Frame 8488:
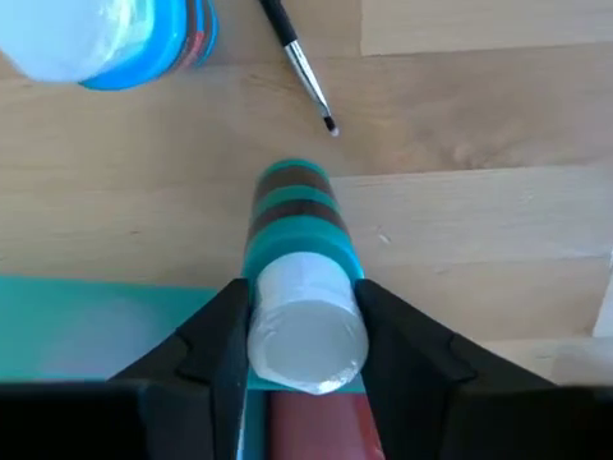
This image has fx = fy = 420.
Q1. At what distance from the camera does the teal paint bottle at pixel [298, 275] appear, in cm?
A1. 9.5 centimeters.

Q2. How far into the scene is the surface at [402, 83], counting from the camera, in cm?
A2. 16.5 centimeters.

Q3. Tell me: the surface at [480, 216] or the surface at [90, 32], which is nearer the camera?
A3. The surface at [90, 32].

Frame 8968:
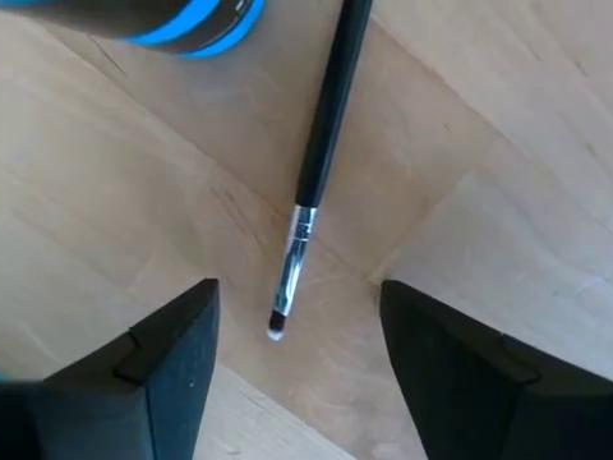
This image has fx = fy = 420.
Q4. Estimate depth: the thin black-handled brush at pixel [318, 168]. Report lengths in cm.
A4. 9.9 centimeters.

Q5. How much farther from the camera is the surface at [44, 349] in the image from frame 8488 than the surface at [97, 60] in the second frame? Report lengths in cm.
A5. 4.6 centimeters.

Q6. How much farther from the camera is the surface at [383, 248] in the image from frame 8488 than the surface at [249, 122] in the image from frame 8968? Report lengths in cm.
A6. 9.7 centimeters.

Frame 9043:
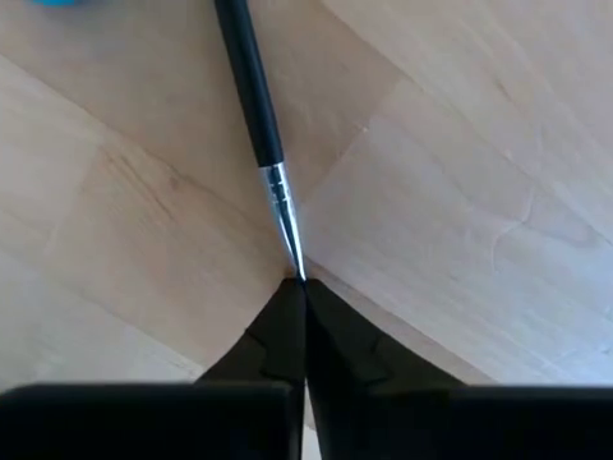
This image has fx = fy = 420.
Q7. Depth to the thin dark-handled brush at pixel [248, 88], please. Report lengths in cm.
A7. 8.2 centimeters.

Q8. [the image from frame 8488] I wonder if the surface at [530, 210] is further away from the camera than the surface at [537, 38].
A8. Yep.

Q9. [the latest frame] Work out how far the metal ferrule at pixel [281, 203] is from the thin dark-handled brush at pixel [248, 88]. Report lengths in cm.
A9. 2.6 centimeters.

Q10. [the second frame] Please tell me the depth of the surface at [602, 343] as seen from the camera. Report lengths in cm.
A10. 11.5 centimeters.

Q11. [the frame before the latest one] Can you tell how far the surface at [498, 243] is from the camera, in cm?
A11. 10.7 centimeters.

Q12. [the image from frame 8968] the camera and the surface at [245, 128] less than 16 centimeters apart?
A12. Yep.

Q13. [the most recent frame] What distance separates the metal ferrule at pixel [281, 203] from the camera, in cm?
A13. 9.3 centimeters.

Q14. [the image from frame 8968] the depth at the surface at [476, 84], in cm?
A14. 9.5 centimeters.

